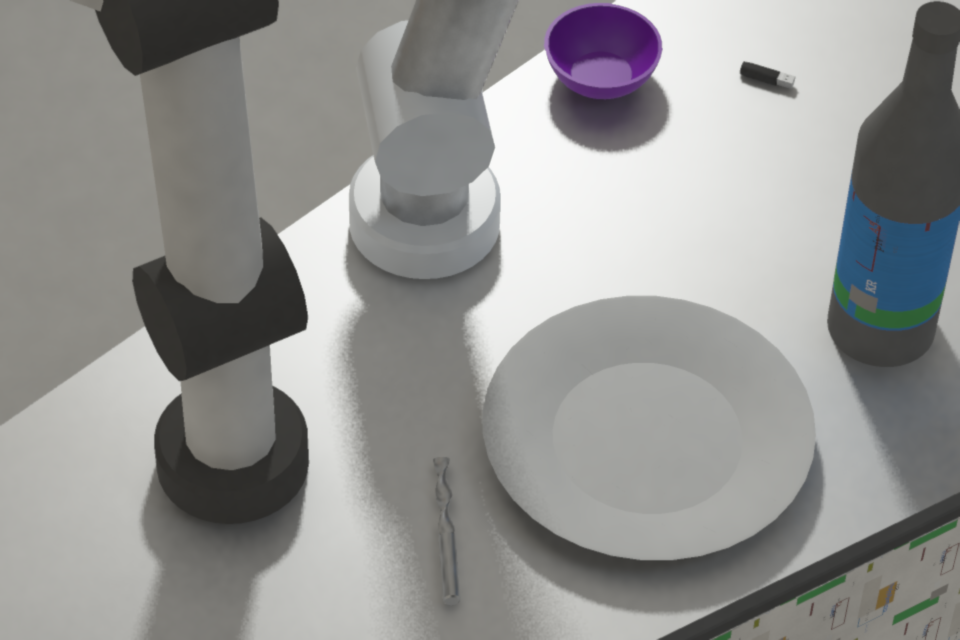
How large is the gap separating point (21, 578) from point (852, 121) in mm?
710

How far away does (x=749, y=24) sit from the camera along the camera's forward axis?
2.27 meters

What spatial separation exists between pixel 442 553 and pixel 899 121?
0.41 metres

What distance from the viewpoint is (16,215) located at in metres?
3.06

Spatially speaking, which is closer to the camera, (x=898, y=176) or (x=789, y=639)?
(x=789, y=639)

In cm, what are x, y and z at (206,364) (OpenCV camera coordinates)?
(-16.9, 2.7, 183.5)

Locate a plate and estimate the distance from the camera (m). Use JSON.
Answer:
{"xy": [649, 427], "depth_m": 2.014}

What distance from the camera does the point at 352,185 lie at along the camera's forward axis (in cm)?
211.0

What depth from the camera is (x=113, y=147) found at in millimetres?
3124

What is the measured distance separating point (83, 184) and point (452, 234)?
1.09 metres

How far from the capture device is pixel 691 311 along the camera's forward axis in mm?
2061

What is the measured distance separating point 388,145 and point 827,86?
401 millimetres

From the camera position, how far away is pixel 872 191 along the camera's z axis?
1.93 m

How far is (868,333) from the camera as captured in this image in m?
2.03

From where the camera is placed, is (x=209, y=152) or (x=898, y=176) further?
(x=898, y=176)

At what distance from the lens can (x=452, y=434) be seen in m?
2.01

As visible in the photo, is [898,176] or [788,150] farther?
[788,150]

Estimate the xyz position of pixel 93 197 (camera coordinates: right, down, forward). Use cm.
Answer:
(-40.1, -12.7, 307.9)
